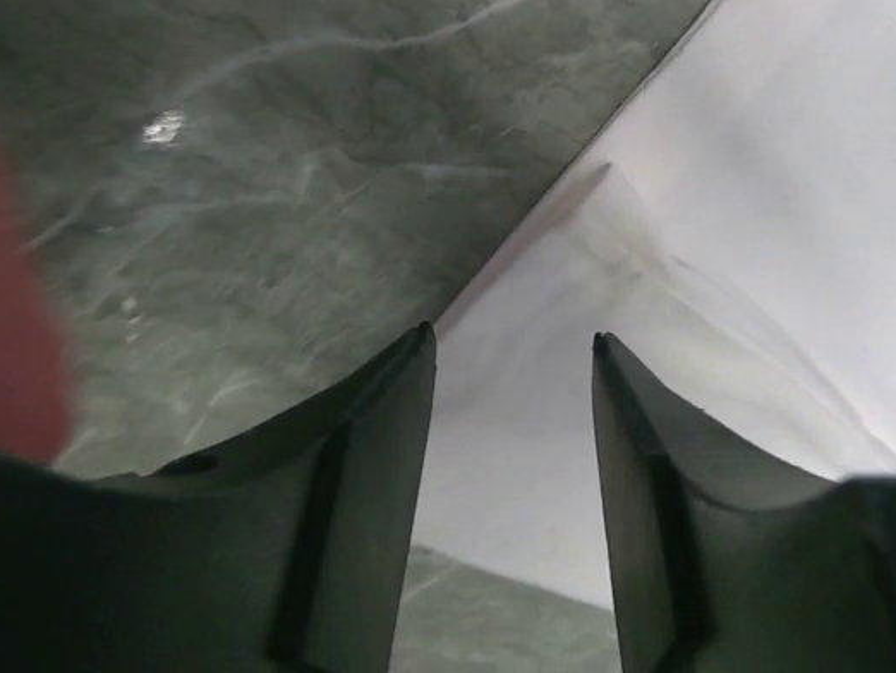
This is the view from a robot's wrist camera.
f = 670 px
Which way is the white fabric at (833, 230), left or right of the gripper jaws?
right
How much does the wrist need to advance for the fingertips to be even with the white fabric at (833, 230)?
0.057 m
